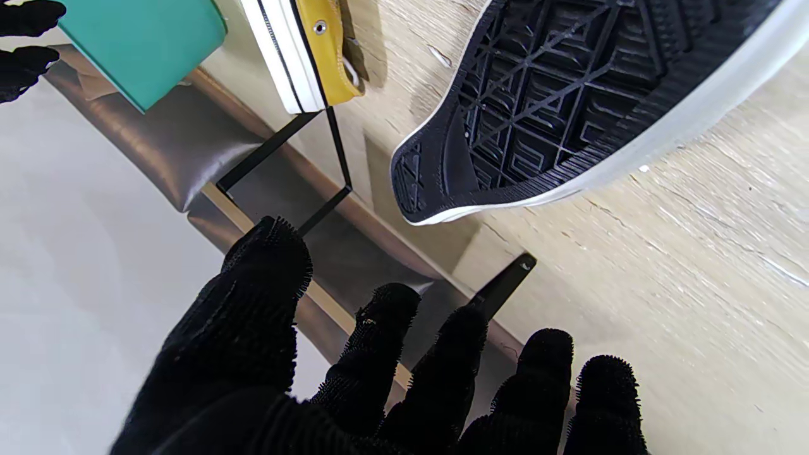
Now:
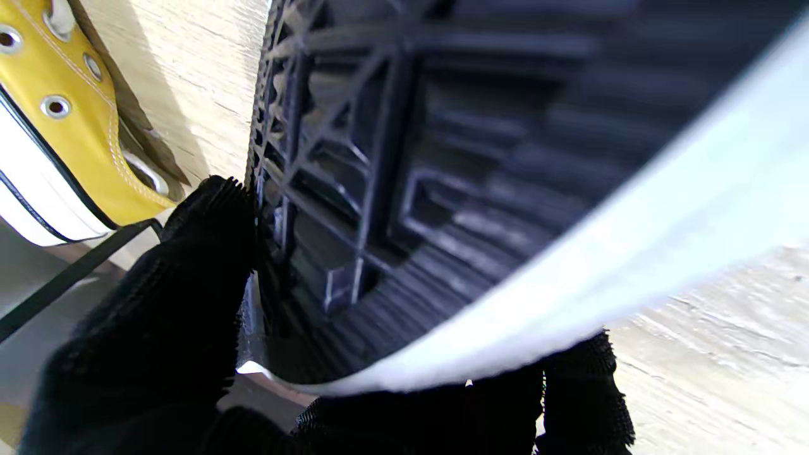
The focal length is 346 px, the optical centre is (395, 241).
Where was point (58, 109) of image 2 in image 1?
[320, 29]
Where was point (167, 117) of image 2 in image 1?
[369, 33]
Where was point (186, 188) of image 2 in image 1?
[365, 83]
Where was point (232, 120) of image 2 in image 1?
[417, 41]
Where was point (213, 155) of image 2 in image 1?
[394, 62]
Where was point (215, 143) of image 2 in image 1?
[399, 54]
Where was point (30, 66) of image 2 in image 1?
[311, 0]
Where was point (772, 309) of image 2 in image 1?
[736, 208]
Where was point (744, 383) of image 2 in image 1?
[720, 263]
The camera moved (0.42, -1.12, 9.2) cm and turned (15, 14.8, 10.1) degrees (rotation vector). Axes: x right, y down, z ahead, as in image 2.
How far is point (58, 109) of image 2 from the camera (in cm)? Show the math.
Same point in image 1: (320, 29)
Lens distortion: small
Without the rotation = (320, 29) rotated by (-15, -14.8, -10.1) degrees = (204, 147)
Shift in x = 204 - 58 = 146 px
Pixels from centre = 204 - 395 = -191 px
Depth = (focal length * move right - pixels from centre * move ahead) / shift = (346 * 0.42 - (-191) * 9.2) / 146 = (145.32 - (-1757.2)) / 146 = 1902.52 / 146 = 13.0 cm
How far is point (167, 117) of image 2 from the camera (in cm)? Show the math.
Same point in image 1: (369, 33)
Lens distortion: small
Without the rotation = (369, 33) rotated by (-15, -14.8, -10.1) degrees = (256, 148)
Shift in x = 256 - 167 = 89 px
Pixels from centre = 256 - 395 = -139 px
Depth = (focal length * move right - pixels from centre * move ahead) / shift = (346 * 0.42 - (-139) * 9.2) / 89 = (145.32 - (-1278.8)) / 89 = 1424.12 / 89 = 16.0 cm
